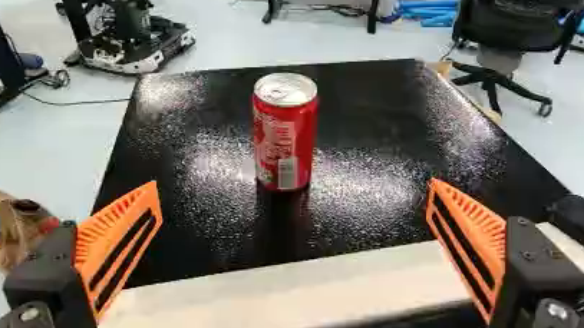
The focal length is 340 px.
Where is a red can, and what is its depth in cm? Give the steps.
Location: (307, 128)
Edge pixels: (284, 73), (284, 191)
Apparent size = 191 - 73 = 118 px
True size ≈ 11.3 cm
Distance = focal length · true size / apparent size = 340 · 11.3 / 118 = 32.6 cm
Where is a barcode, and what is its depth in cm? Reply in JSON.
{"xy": [289, 172], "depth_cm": 32.0}
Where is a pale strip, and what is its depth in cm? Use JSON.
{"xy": [292, 301], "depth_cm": 25.1}
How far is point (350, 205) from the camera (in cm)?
32.8
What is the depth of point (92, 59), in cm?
202.1
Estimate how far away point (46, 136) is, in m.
1.59
